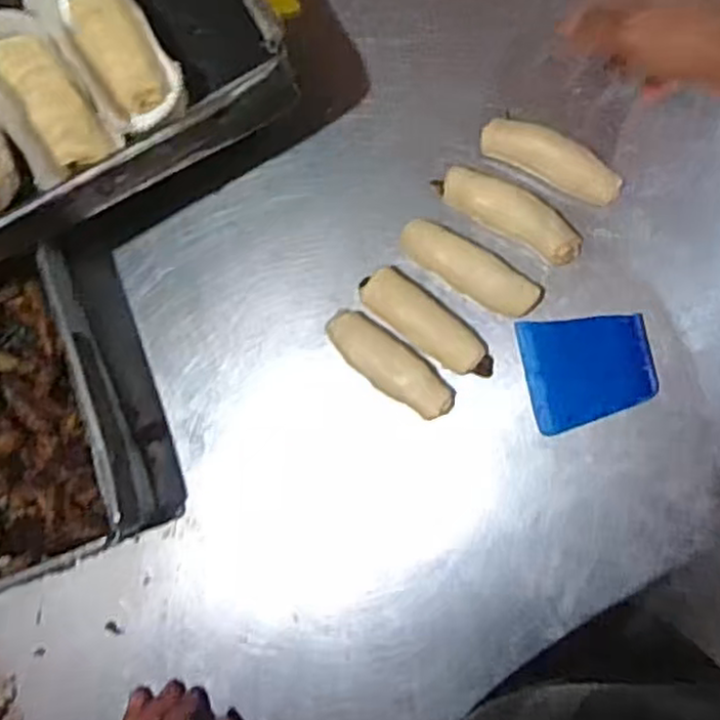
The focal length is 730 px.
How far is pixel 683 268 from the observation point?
494 mm

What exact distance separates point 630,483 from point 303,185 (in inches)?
12.81

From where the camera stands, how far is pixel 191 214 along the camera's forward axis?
57.6 cm

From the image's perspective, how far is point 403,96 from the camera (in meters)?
0.55

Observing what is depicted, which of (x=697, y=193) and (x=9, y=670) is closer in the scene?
(x=697, y=193)

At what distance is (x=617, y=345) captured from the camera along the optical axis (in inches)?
19.70

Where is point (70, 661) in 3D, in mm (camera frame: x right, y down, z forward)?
(-219, 229, 593)

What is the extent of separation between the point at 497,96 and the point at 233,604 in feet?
1.40

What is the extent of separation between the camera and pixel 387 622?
54.6 cm

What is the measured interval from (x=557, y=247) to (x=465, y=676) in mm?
311

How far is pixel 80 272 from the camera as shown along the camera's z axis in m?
0.59

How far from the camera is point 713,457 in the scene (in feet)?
1.61

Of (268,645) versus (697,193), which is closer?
(697,193)

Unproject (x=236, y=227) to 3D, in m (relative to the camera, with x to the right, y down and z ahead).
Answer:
(-0.094, -0.102, 0.568)

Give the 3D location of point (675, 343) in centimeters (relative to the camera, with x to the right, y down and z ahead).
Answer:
(22.1, -1.1, 49.3)

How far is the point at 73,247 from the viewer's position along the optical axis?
0.59 meters

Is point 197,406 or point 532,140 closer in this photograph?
point 532,140

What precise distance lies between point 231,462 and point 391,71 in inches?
12.70

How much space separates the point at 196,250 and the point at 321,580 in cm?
26.7

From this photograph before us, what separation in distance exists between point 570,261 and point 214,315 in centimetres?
26.9

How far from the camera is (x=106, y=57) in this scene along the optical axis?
50.4cm
